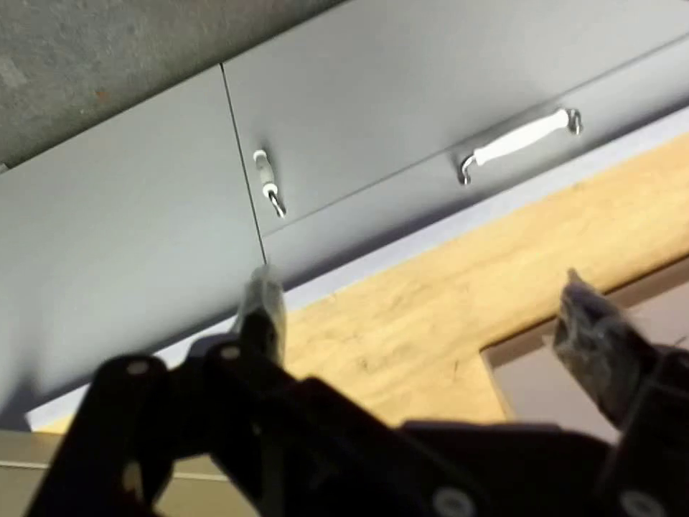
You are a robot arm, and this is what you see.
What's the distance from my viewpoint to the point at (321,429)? 0.085 m.
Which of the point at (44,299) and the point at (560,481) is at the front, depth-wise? The point at (560,481).
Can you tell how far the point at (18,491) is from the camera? 0.487 m.
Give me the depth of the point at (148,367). 0.105 m.
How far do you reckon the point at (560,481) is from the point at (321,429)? 0.038 m.
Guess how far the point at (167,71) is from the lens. 1.377 m.
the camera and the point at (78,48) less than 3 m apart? Yep.
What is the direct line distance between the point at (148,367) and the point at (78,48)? 1.462 m.
